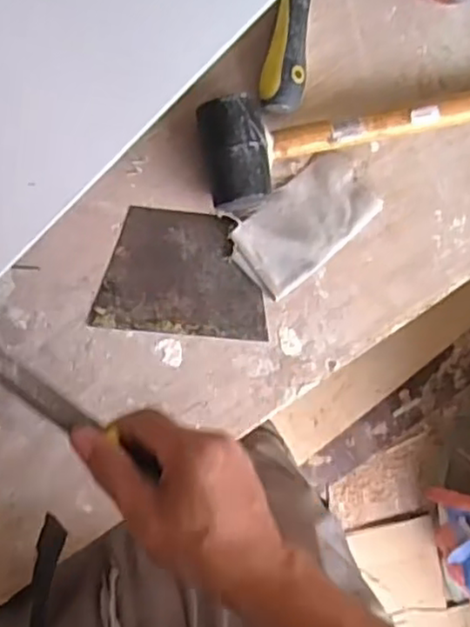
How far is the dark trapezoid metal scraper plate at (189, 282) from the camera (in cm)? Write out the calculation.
Endpoints: (87, 317), (266, 316)
Real size ~ 14.5 cm
Apparent size = sqrt((266 - 87)**2 + (317 - 316)**2) = 179 px
Focal length ~ 690 px
Distance from the camera = focal length * real size / apparent size = 690 * 14.5 / 179 = 55.9 cm
